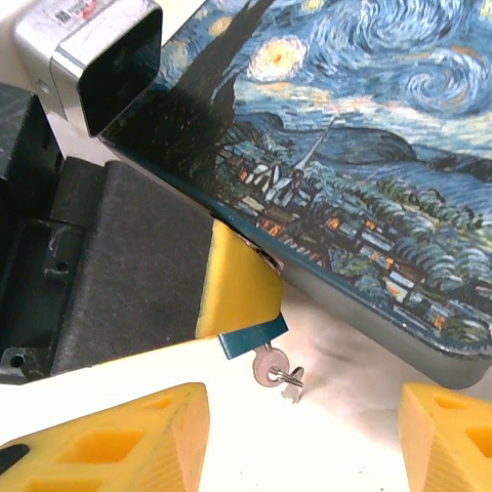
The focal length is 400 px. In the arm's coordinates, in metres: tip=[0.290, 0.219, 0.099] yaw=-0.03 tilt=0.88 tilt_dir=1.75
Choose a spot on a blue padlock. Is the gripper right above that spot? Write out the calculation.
Blue padlock: at (249, 335)
Going straight down, the gripper lands at: (354, 412)
Gap right in the picture ≈ -0.027 m
Gap up in the picture ≈ 0.022 m
Picture right, in the arm's axes = (cos(yaw), sin(yaw)) = (cos(-0.03), sin(-0.03)) = (1.000, -0.030)
Picture up, in the arm's axes = (-sin(yaw), cos(yaw)) = (0.030, 1.000)
Move = gap right × picture right + gap up × picture up = -0.027 × (1.000, -0.030) + 0.022 × (0.030, 1.000) = (-0.026, 0.023) m
New position = tip + move = (0.290, 0.219) + (-0.026, 0.023) = (0.264, 0.242) m
Length of the move = √((-0.026)² + 0.023²) = 0.035 m
Lined up (within 0.02 m)? 0.035 ≥ 0.02, so no
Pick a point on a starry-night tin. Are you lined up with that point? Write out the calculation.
Starry-night tin: at (414, 175)
Going straight down, the gripper lands at: (354, 412)
Gap right in the picture ≈ 0.031 m
Gap up in the picture ≈ 0.060 m
Picture right, in the arm's axes = (cos(yaw), sin(yaw)) = (cos(-0.03), sin(-0.03)) = (1.000, -0.030)
Picture up, in the arm's axes = (-sin(yaw), cos(yaw)) = (0.030, 1.000)
Move = gap right × picture right + gap up × picture up = 0.031 × (1.000, -0.030) + 0.060 × (0.030, 1.000) = (0.033, 0.059) m
New position = tip + move = (0.290, 0.219) + (0.033, 0.059) = (0.323, 0.278) m
Length of the move = √(0.033² + 0.059²) = 0.068 m
Lined up (within 0.02 m)? 0.068 ≥ 0.02, so no
